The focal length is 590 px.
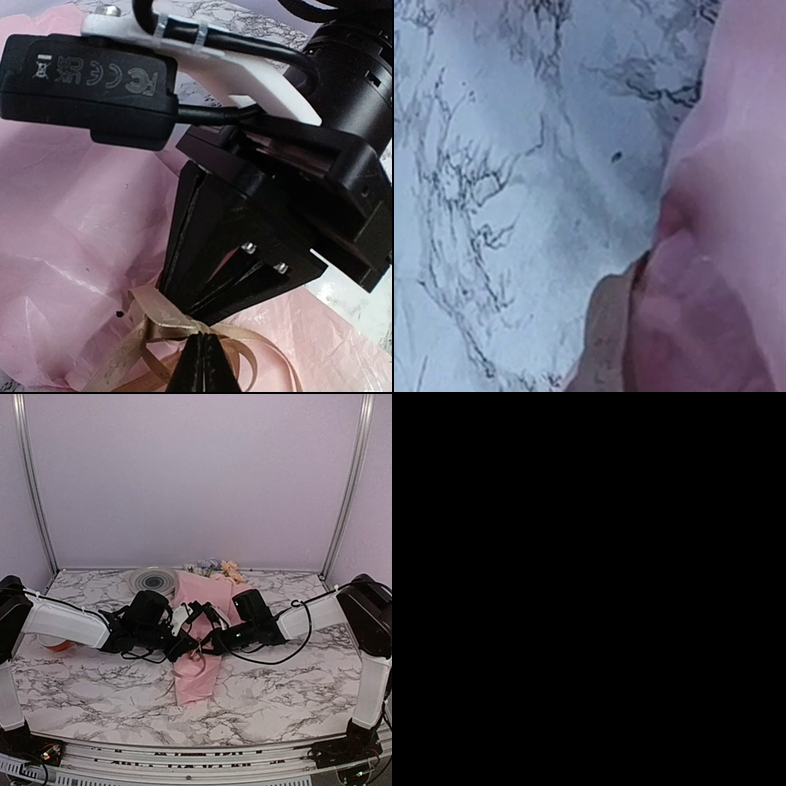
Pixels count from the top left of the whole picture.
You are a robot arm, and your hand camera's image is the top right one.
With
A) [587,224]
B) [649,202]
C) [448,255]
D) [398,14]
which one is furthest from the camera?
[398,14]

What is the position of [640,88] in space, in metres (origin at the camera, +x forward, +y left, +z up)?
(0.206, -0.017, 0.038)

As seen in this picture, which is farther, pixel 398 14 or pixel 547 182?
pixel 398 14

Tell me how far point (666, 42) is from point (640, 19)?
0.88 inches

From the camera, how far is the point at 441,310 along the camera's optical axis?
27.8 cm

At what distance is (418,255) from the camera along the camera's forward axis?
0.317m

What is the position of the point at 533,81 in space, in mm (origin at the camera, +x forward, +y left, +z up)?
(269, 26, 52)

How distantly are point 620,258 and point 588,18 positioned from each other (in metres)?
0.114

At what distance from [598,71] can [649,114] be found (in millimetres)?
41

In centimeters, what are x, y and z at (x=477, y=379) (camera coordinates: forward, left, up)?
(23.8, 4.9, -7.5)

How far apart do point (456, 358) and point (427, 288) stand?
5.4 cm

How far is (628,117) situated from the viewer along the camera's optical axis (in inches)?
8.15

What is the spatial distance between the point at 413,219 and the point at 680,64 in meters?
0.201

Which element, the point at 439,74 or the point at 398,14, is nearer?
the point at 439,74

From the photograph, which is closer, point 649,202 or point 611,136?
point 649,202

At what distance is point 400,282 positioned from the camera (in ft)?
1.081

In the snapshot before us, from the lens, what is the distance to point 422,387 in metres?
0.276

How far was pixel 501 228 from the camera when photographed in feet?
0.830

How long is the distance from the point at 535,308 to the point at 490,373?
38mm

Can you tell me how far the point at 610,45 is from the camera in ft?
0.757

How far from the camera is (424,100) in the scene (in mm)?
381

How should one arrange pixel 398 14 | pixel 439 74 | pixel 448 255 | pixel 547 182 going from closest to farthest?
1. pixel 547 182
2. pixel 448 255
3. pixel 439 74
4. pixel 398 14

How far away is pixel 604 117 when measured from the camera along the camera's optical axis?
8.58 inches
